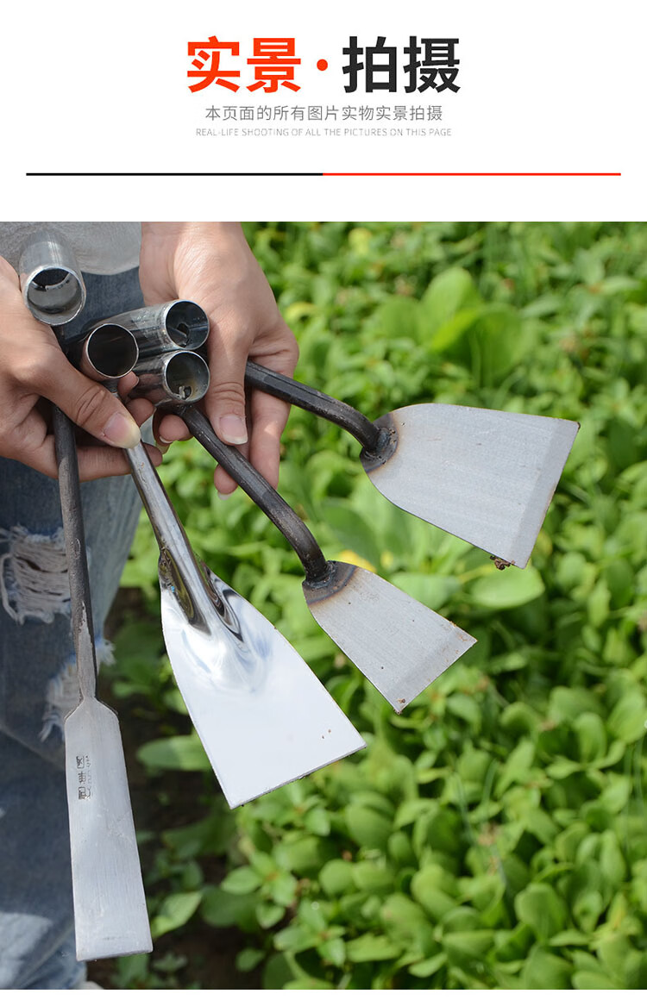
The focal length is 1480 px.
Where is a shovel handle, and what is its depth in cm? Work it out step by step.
Position in the image: (76, 552)
Edges: (56, 406), (90, 696)
Size in pixels = √((90 − 56)² + (696 − 406)²) = 292 px
Actual size ≈ 15.0 cm
Distance from the camera = focal length × actual size ÷ size in pixels = 1480 × 15.0 ÷ 292 = 76.0 cm
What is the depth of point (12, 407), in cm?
79.2
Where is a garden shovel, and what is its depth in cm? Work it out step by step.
Position in the image: (89, 722)
Edges: (49, 232), (114, 952)
Size in pixels = √((114 − 49)² + (952 − 232)²) = 723 px
Actual size ≈ 35.1 cm
Distance from the camera = focal length × actual size ÷ size in pixels = 1480 × 35.1 ÷ 723 = 71.9 cm
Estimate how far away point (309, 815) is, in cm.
114.7
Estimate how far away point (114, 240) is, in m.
0.89
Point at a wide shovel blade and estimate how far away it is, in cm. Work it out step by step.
Position in the image: (237, 669)
Edges: (126, 453), (297, 777)
Size in pixels = √((297 − 126)² + (777 − 453)²) = 366 px
Actual size ≈ 18.9 cm
Distance from the camera = focal length × actual size ÷ size in pixels = 1480 × 18.9 ÷ 366 = 76.4 cm
